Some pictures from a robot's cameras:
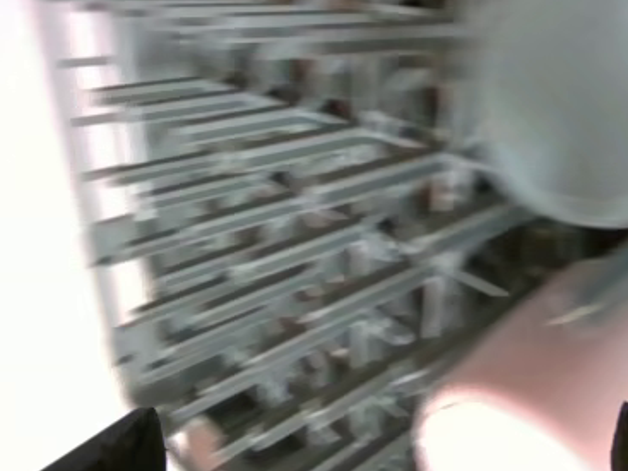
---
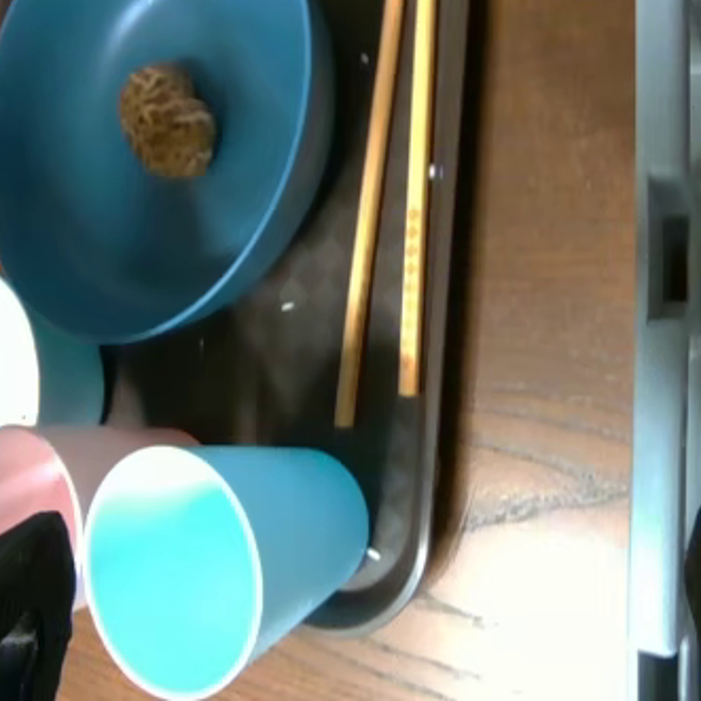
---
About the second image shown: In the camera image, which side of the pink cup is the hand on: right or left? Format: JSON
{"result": "right"}
